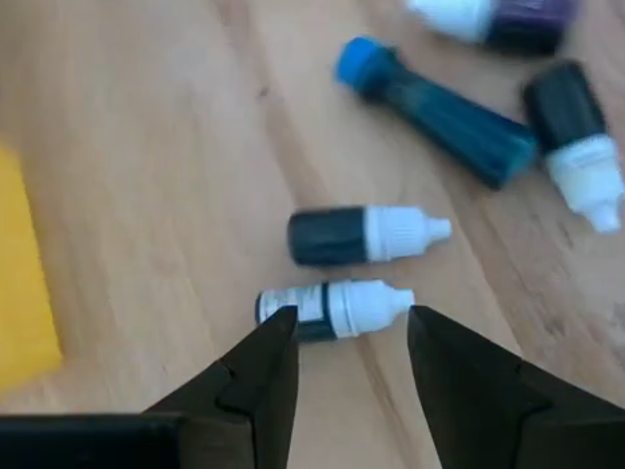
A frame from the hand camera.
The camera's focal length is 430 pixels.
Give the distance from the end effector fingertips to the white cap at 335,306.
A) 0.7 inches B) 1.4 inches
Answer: A
